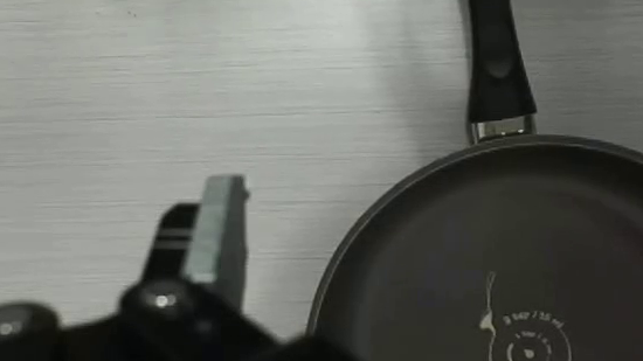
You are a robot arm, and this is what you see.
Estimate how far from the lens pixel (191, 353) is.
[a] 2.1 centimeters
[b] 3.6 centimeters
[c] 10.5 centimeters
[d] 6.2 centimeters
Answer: [c]
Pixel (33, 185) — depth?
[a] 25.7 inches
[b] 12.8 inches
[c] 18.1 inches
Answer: [a]
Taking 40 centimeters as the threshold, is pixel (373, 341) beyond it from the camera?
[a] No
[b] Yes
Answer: [b]
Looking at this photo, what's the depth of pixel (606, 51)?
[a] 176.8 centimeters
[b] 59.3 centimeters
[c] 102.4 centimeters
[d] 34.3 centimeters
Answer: [b]
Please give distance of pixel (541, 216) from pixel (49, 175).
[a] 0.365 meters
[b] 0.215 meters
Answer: [a]
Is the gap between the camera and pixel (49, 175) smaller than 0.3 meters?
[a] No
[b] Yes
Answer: [a]
